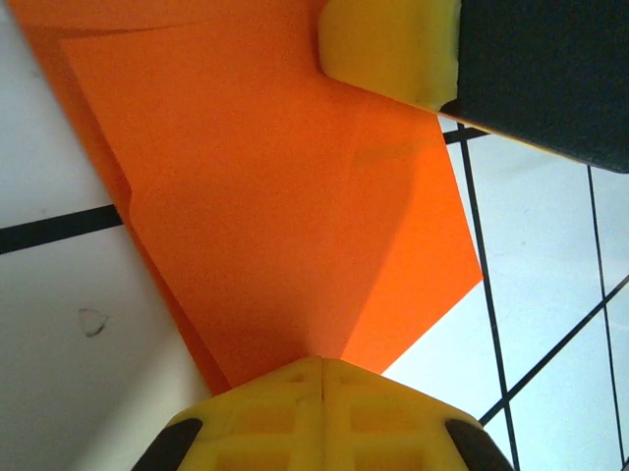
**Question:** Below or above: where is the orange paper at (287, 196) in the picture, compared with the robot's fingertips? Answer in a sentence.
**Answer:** In the picture, the orange paper at (287, 196) is above the robot's fingertips.

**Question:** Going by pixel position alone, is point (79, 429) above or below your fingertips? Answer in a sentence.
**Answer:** In the picture, point (79, 429) is below the fingertips.

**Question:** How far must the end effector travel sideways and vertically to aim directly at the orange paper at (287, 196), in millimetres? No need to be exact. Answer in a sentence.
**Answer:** You'd go 7 mm left and 40 mm up.

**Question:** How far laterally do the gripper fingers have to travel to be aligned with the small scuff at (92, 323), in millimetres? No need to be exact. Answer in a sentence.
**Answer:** It comes to 41 mm left.

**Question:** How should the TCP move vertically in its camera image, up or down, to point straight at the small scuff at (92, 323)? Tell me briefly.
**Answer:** Up in the wrist-cam view.

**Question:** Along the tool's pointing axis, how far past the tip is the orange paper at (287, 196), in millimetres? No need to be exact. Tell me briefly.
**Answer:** 17 mm in the pointing direction.

